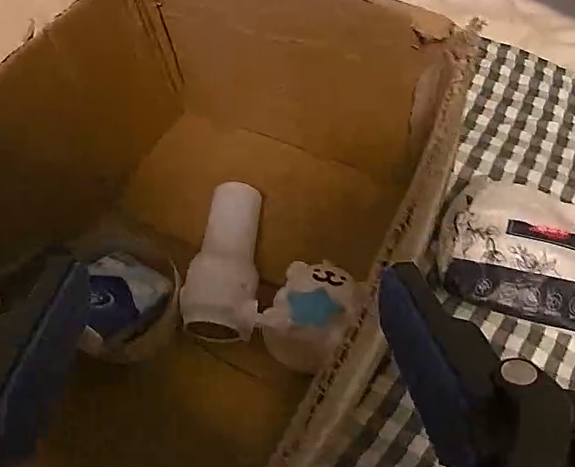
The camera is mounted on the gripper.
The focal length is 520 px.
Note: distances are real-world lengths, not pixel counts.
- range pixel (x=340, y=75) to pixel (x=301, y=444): 213 mm
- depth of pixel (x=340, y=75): 291 mm
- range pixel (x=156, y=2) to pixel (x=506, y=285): 285 mm
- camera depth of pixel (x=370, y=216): 337 mm
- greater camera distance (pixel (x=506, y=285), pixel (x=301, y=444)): pixel (x=506, y=285)
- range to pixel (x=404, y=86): 272 mm
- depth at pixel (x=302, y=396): 283 mm
